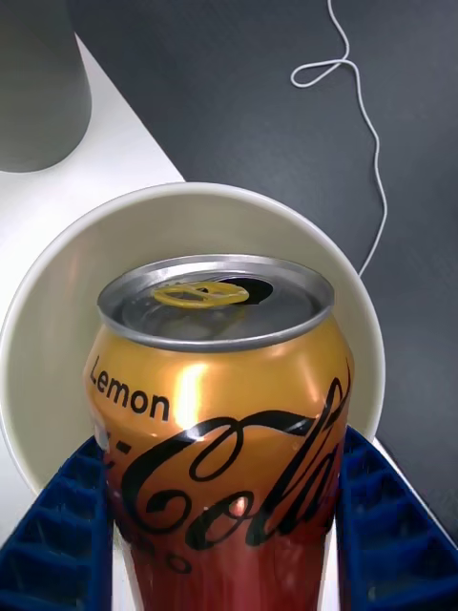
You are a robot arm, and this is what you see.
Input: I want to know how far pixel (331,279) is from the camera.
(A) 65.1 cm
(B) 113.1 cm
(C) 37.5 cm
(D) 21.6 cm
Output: D
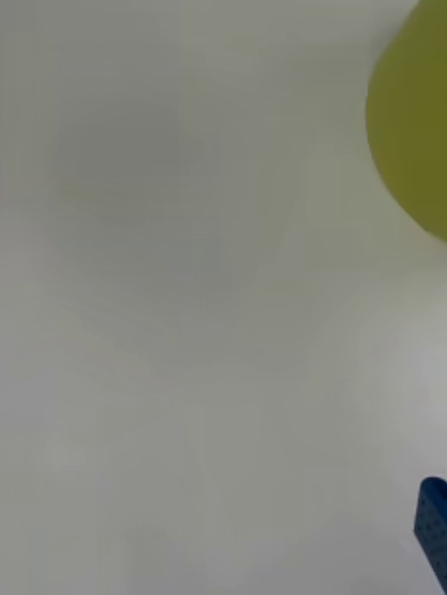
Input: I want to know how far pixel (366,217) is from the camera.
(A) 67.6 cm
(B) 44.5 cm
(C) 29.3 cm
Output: B
